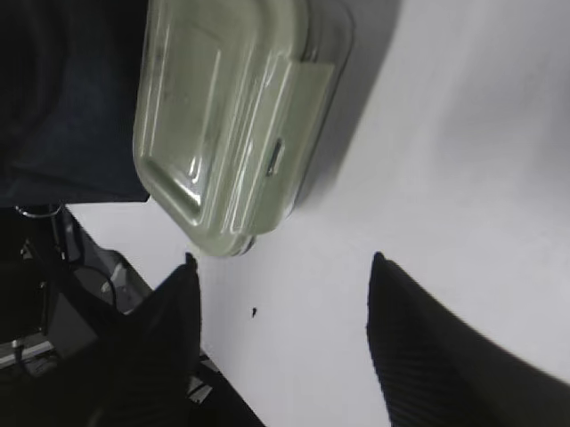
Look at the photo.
Prompt: Quick one: depth of the spot at column 75, row 46? Report lengths in inches.
Response: 8.8

Prompt: Quick one: depth of the spot at column 269, row 331? Report lengths in inches.
Response: 11.7

Prompt: Quick one: depth of the spot at column 541, row 41? Report lengths in inches.
Response: 6.2

Prompt: Quick one: depth of the spot at column 314, row 14? Report lengths in inches.
Response: 6.4

Prompt: Quick one: depth of the spot at column 213, row 149? Report lengths in inches.
Response: 7.9

Prompt: Quick one: depth of the spot at column 24, row 61? Report lengths in inches.
Response: 8.7

Prompt: Tell me the distance between the camera and the spot at column 66, row 322. Report lengths in inches.
Response: 21.3

Prompt: Compute the norm of the vector from the spot at column 541, row 41 to the spot at column 75, row 46. Report lengths in inches.
Response: 8.3

